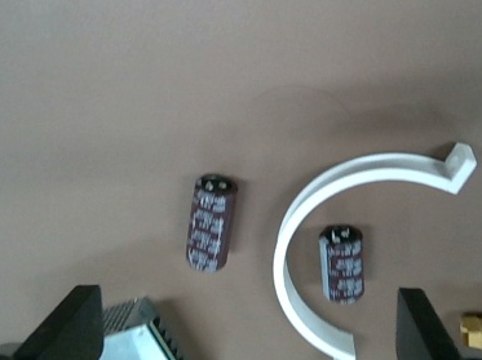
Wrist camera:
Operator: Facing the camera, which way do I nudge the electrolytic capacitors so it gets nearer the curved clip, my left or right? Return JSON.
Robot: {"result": "left"}
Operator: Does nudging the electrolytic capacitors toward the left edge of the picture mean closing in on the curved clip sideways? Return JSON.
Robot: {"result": "no"}
